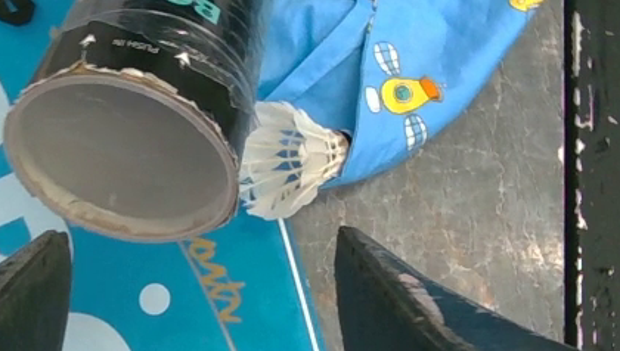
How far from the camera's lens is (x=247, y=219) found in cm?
37.0

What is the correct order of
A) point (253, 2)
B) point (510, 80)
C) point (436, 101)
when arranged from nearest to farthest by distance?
point (253, 2), point (436, 101), point (510, 80)

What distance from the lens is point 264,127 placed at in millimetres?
356

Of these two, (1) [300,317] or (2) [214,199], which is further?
(1) [300,317]

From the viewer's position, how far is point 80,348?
345 millimetres

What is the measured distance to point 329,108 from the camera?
1.332 feet

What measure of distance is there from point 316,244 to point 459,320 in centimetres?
29.6

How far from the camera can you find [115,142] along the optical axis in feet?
0.574

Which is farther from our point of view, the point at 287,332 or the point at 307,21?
the point at 307,21

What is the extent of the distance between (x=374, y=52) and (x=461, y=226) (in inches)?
4.62

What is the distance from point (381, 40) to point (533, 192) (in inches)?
5.19

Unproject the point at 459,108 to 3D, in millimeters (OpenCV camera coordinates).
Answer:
(86, -40, 395)

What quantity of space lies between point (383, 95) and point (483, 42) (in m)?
0.073

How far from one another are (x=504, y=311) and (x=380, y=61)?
0.163m

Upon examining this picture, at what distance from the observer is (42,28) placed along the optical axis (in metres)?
0.391

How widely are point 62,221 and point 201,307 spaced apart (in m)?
0.097

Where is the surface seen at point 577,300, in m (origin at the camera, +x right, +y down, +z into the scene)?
(0.153, 0.072, 0.399)

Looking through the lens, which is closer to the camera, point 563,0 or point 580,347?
point 580,347

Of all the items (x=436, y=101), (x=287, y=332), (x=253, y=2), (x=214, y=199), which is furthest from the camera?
(x=436, y=101)

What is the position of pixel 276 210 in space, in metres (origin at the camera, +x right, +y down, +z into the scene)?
(-0.019, 0.019, 0.350)

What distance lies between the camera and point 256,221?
370 mm

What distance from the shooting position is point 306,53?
40.0 centimetres

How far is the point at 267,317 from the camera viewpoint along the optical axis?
357 mm
